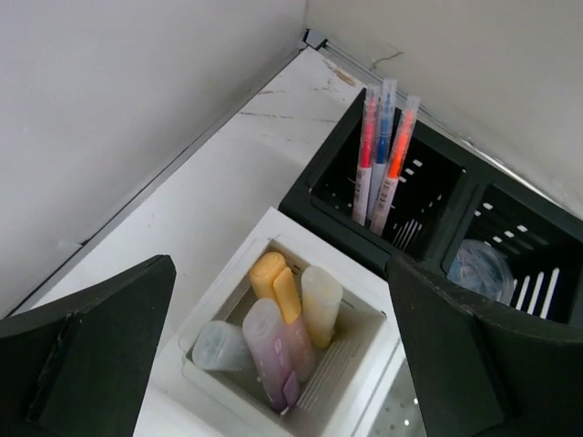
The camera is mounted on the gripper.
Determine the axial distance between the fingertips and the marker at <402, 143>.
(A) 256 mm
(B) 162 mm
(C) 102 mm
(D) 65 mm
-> (C) 102 mm
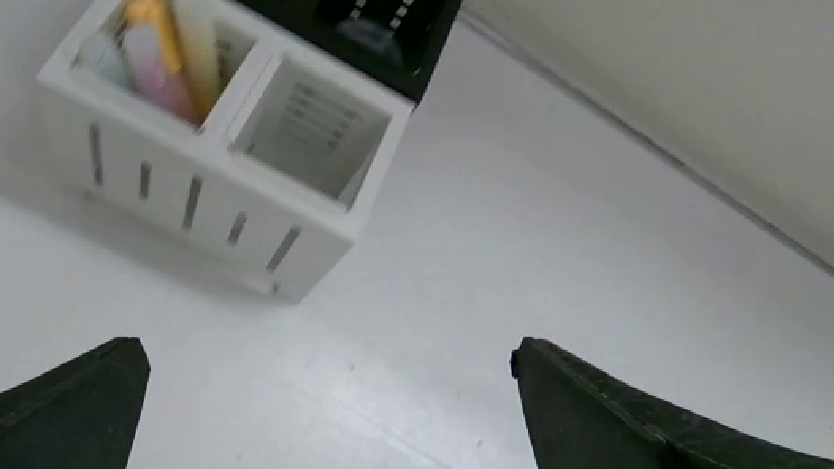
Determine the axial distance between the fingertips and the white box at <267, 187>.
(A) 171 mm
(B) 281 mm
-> (A) 171 mm
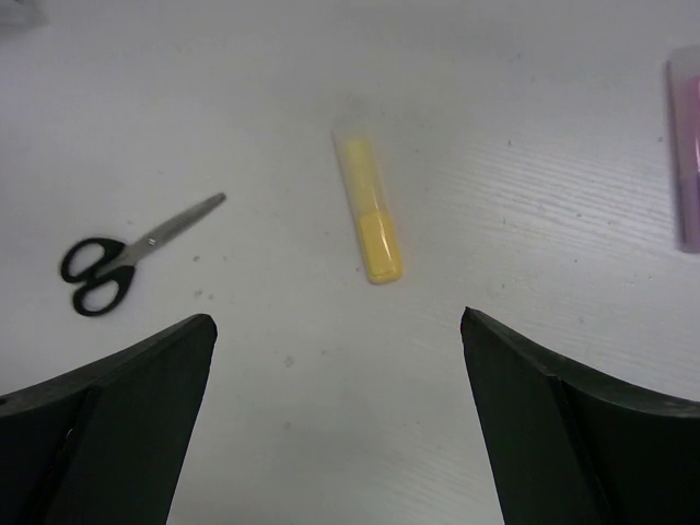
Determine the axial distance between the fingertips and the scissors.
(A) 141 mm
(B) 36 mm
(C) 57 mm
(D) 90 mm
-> (A) 141 mm
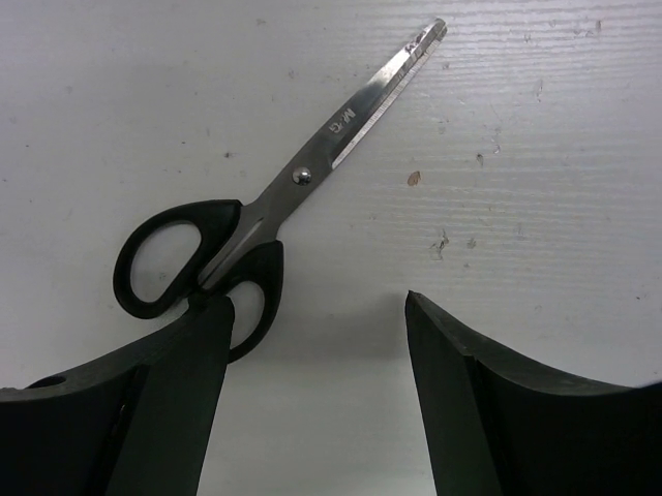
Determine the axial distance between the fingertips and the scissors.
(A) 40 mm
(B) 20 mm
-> (B) 20 mm
